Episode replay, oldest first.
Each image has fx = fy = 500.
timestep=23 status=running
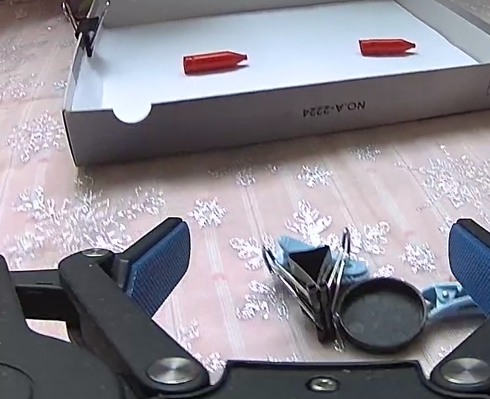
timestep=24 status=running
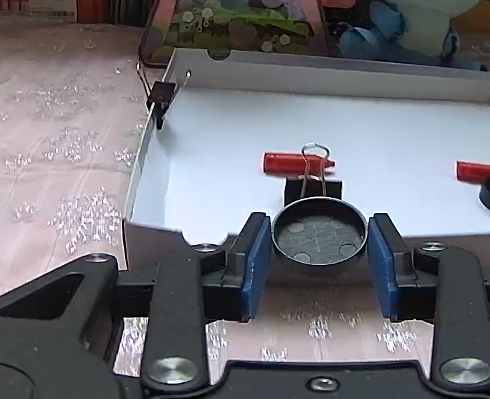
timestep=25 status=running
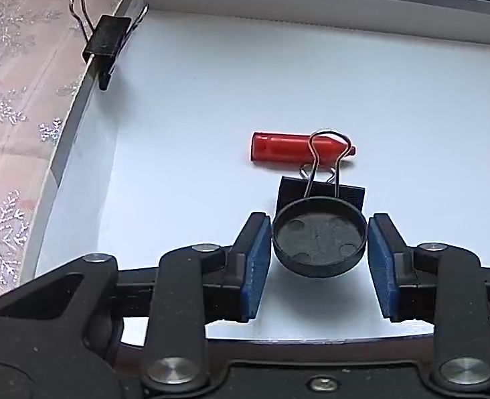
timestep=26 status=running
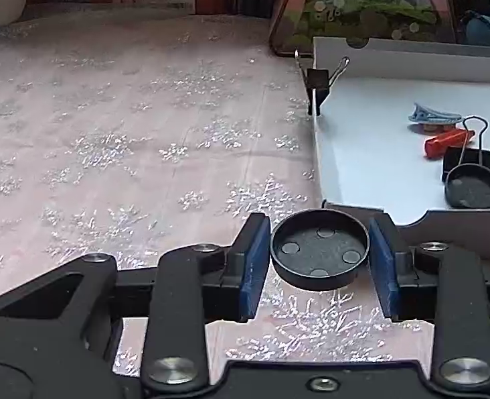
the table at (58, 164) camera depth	30.7 cm.
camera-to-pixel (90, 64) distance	42.2 cm.
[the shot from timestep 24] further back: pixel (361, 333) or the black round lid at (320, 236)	Pixel (361, 333).
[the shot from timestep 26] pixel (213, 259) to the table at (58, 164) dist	23.0 cm.
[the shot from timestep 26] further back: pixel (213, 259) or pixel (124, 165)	Pixel (124, 165).
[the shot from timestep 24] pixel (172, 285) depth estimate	9.1 cm.
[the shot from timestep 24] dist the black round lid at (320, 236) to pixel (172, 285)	8.4 cm.
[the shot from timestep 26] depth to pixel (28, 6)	52.8 cm.
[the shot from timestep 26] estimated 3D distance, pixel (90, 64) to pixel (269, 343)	31.6 cm.
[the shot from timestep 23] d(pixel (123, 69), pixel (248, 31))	11.8 cm.
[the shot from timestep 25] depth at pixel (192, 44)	27.1 cm.
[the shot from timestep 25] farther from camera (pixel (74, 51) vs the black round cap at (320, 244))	Pixel (74, 51).
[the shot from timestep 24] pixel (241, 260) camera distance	11.4 cm.
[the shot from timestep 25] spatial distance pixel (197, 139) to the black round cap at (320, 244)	8.1 cm.
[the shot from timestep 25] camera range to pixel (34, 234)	14.7 cm.
